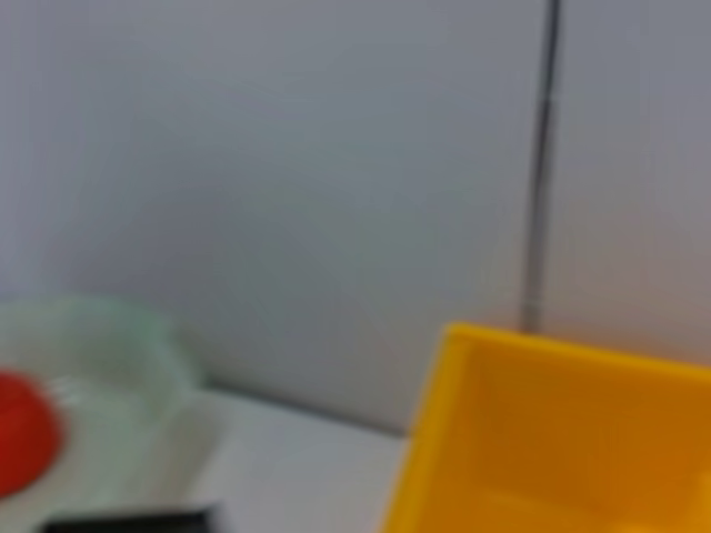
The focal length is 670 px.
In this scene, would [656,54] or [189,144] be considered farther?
[189,144]

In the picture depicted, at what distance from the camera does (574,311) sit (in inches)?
13.69

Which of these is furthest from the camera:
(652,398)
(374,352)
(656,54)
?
(374,352)

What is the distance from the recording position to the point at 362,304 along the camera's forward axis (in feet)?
1.293

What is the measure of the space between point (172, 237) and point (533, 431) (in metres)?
0.239

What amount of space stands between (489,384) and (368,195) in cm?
11.8

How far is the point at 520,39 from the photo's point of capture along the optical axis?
273 millimetres

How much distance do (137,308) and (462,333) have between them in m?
0.238

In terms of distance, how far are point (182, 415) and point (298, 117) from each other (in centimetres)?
20.0

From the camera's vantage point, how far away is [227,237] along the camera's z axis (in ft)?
1.302

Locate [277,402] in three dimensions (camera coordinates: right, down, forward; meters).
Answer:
(-0.060, 0.094, 0.472)

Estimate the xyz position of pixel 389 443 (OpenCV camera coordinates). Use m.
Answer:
(0.017, 0.111, 0.427)

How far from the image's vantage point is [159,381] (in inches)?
16.98

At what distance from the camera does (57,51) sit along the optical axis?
1.157 ft

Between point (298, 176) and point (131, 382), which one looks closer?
point (298, 176)

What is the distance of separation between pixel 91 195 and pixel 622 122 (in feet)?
0.995

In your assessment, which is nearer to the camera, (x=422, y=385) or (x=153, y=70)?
(x=153, y=70)

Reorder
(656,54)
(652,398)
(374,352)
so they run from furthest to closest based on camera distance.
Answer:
(374,352), (652,398), (656,54)

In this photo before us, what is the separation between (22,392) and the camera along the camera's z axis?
0.415m

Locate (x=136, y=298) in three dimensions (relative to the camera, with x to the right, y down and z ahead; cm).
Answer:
(-15.4, 2.0, 46.0)

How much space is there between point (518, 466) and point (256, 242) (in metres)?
0.197

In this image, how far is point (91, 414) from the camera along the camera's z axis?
1.493ft

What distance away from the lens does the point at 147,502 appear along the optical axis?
15.10 inches
